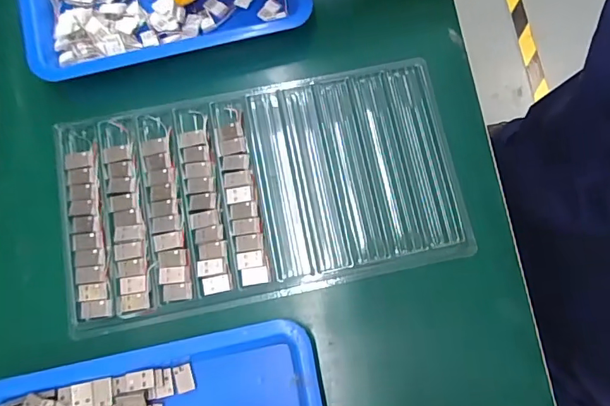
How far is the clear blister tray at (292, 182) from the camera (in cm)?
34.4
